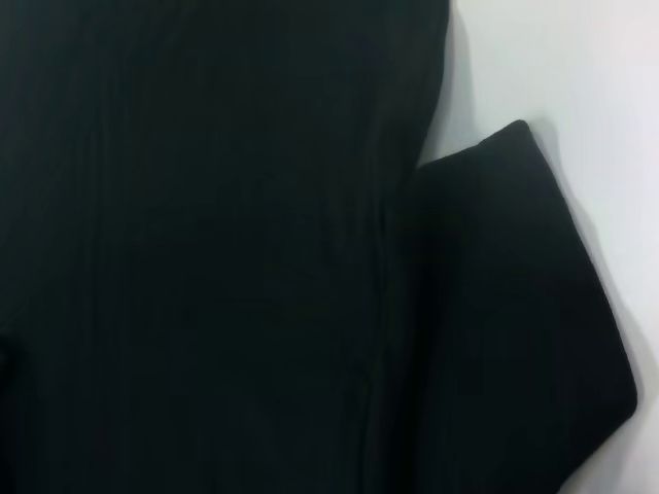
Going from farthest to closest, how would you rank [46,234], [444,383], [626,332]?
[46,234] → [444,383] → [626,332]

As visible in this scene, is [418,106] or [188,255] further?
[188,255]

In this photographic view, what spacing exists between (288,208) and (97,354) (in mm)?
157

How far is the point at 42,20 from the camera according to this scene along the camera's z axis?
541 mm

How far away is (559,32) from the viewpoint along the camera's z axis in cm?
23.3

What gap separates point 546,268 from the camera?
0.213m

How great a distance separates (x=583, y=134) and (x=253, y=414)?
17.7cm

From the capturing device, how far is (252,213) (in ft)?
1.025

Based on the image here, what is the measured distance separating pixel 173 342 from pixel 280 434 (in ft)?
0.294

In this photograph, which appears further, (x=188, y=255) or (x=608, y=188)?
(x=188, y=255)

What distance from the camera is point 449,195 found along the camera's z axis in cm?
24.4

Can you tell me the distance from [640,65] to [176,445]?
25.6 cm

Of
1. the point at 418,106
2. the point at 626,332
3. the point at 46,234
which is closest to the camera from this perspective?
the point at 626,332

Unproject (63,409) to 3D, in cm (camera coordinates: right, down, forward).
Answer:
(-16.1, 9.5, 37.3)

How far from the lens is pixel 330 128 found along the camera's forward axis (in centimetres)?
29.2

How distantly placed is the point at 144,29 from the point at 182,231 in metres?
0.168

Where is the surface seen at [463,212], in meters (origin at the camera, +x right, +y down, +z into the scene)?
(0.049, -0.014, 0.238)

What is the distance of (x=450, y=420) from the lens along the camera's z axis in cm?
22.1

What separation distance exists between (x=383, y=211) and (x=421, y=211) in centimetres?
1.8

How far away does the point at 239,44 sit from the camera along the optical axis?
1.167 ft

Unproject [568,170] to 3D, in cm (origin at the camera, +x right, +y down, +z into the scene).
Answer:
(8.1, -2.7, 21.8)

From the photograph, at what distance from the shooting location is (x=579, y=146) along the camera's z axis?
0.713ft
